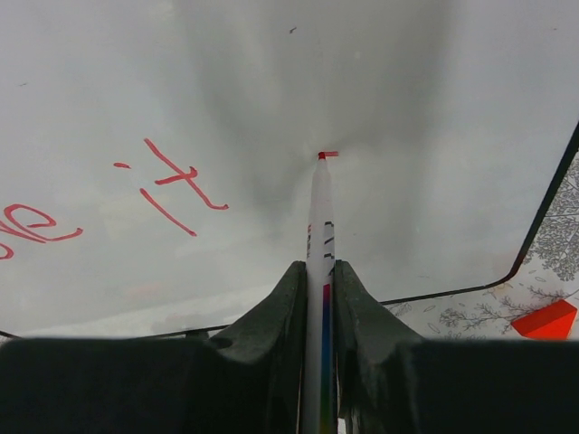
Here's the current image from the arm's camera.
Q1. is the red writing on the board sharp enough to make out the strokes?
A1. Yes, the red strokes are clear against the pale board.

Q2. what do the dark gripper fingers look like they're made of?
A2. They look like black plastic or rubber.

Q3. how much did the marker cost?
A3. Can't tell from the photo.

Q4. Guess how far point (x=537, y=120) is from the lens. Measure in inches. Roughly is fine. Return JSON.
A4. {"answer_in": 6}

